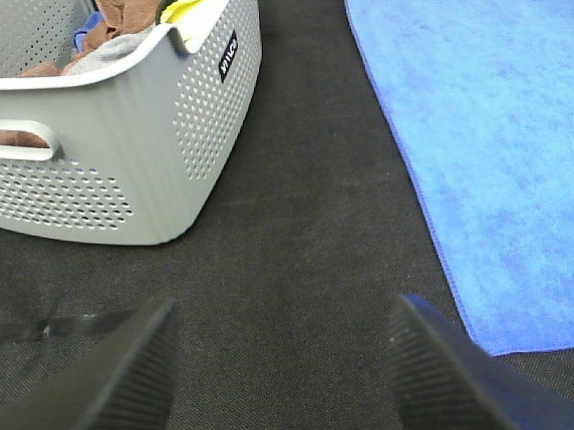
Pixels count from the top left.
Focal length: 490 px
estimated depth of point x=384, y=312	0.396 m.
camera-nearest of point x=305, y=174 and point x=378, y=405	Point x=378, y=405.
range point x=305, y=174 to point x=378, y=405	0.229 m.
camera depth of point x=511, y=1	0.662 m.
